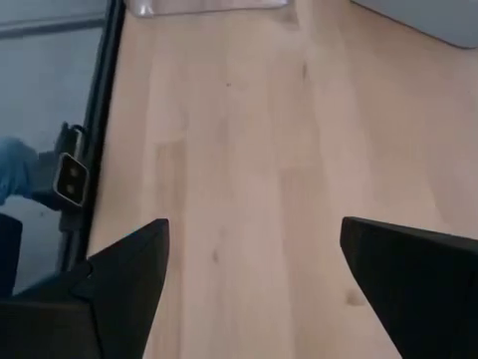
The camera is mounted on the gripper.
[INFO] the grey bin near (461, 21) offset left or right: Right: 9.3 in.
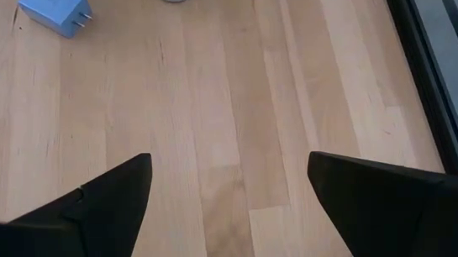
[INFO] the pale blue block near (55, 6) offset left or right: Left: 7.0 in.
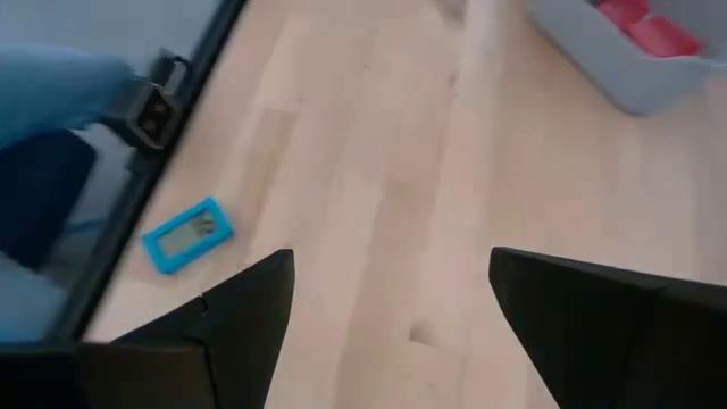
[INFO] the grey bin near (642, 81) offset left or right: Right: 9.8 in.
